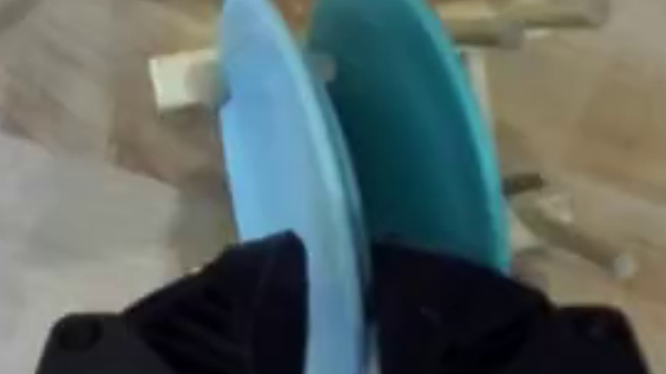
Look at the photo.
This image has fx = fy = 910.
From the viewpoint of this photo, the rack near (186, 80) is 0.263 metres away.
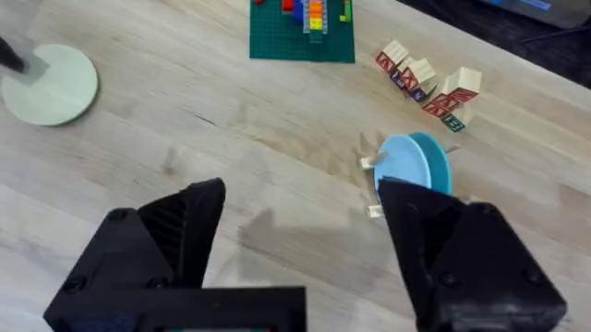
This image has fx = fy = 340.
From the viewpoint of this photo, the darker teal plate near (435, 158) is 0.386 metres away.
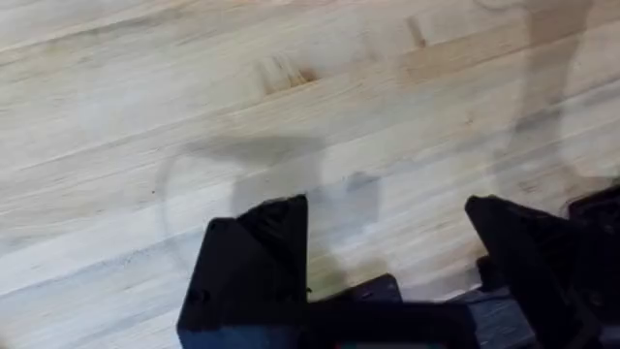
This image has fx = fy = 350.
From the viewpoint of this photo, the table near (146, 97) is 0.447 metres away.
